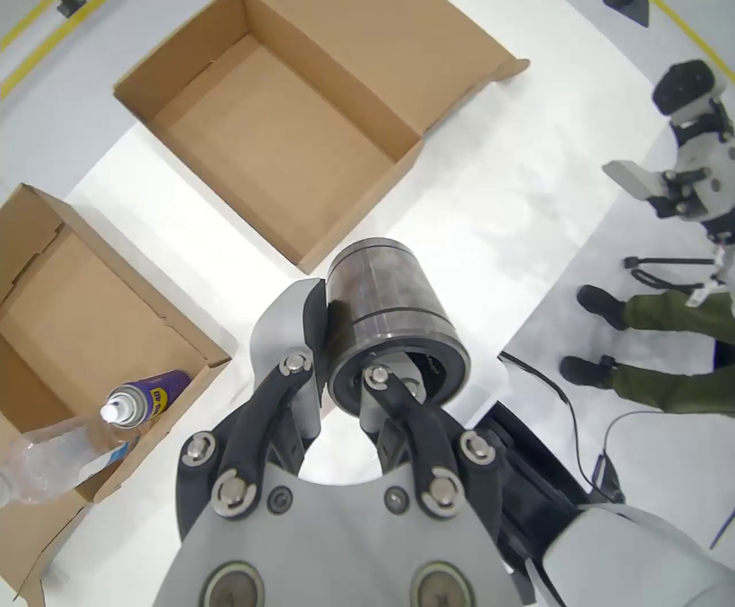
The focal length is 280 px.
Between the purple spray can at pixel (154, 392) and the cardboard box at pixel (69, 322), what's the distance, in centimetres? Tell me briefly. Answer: My estimate is 19.8 centimetres.
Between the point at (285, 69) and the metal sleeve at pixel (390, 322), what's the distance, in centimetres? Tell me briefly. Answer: My estimate is 45.1 centimetres.
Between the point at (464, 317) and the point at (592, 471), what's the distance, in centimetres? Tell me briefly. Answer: My estimate is 81.2 centimetres.
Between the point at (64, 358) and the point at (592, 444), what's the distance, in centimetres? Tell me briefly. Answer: My estimate is 123.9 centimetres.
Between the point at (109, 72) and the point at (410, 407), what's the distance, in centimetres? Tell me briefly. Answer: My estimate is 199.7 centimetres.
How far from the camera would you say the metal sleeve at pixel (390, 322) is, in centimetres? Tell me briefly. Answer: Depth: 10.6 centimetres.
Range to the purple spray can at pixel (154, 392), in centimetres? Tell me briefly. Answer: 27.8 centimetres from the camera.
